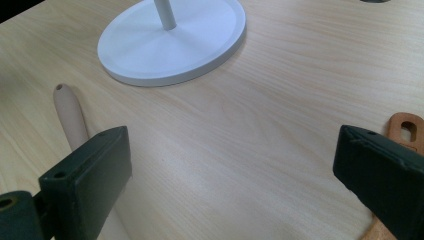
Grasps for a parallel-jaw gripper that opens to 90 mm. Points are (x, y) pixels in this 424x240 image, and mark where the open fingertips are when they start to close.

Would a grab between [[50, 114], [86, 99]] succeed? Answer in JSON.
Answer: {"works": true}

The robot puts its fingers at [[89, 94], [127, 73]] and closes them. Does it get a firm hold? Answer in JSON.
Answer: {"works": false, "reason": "misses"}

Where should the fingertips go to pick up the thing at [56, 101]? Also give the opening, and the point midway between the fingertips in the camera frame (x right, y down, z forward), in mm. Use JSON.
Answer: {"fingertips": [[39, 127], [97, 91]], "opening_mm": 70, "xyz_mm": [-162, -13, 246]}

